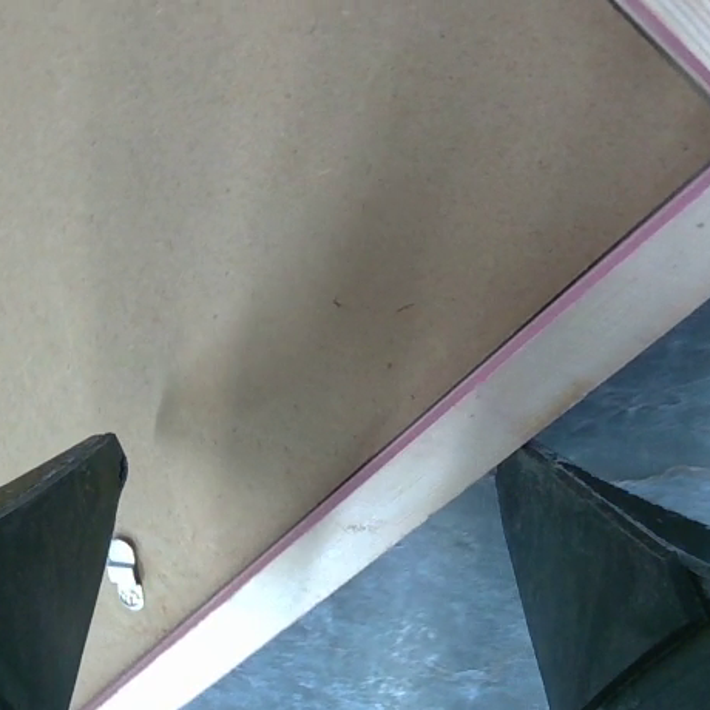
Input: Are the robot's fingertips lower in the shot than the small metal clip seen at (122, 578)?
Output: no
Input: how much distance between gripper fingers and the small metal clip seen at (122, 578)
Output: 7.8 cm
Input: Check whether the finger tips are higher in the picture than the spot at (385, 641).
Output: yes
